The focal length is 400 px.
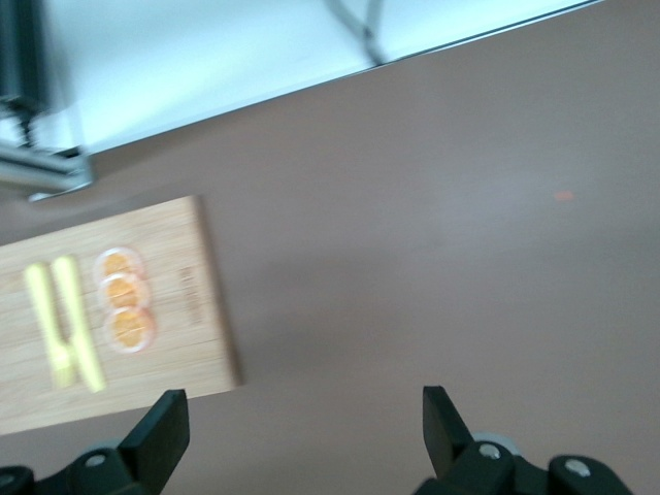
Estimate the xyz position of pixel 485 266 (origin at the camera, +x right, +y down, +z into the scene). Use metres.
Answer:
(0.172, 0.020, 0.450)

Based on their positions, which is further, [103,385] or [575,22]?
[103,385]

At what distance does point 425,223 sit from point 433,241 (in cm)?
2.3

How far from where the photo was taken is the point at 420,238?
460mm

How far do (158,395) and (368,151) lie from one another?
0.392 metres

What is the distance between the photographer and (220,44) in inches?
19.38

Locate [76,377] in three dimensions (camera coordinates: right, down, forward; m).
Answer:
(-0.322, 0.162, 0.497)

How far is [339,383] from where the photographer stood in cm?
47.4

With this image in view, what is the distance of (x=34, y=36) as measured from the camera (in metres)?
0.506

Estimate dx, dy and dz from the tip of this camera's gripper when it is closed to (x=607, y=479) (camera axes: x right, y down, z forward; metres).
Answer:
(0.075, -0.006, -0.072)

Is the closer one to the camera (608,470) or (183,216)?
(608,470)

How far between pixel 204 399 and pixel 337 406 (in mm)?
167

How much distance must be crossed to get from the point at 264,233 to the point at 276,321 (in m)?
0.108

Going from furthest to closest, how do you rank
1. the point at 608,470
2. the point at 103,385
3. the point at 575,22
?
1. the point at 103,385
2. the point at 575,22
3. the point at 608,470

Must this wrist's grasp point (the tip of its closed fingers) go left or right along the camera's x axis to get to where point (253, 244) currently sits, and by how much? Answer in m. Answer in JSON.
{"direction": "left", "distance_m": 0.086}

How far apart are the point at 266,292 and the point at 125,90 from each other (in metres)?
0.321

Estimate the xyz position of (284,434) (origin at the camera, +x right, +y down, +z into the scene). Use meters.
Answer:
(-0.059, 0.226, 0.484)

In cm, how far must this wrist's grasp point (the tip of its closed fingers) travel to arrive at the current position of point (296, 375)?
33.3

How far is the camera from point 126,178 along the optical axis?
1.684 ft

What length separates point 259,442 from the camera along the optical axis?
1.602ft

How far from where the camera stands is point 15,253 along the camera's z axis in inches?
20.05

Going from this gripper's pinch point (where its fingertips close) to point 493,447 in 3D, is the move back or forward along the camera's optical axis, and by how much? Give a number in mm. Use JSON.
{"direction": "back", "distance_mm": 59}

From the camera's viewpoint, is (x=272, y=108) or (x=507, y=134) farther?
(x=272, y=108)

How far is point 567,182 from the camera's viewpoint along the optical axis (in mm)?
437

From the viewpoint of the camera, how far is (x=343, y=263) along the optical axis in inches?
18.63

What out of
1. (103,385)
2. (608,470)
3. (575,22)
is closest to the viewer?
(608,470)

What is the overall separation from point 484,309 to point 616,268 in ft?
0.481
